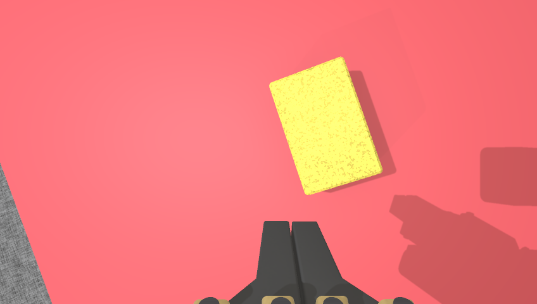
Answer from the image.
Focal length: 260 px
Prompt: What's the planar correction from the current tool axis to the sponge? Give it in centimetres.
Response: The sideways and vertical offset from the gripper's axis to the sponge is 3.8 cm right and 0.8 cm up.

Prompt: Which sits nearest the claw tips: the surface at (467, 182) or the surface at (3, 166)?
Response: In the comparison of the surface at (467, 182) and the surface at (3, 166), the gripper's nearest is the surface at (467, 182).

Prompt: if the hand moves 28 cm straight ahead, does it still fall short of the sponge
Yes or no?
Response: No

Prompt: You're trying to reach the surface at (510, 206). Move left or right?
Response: Relative to the gripper, the surface at (510, 206) is on the right.

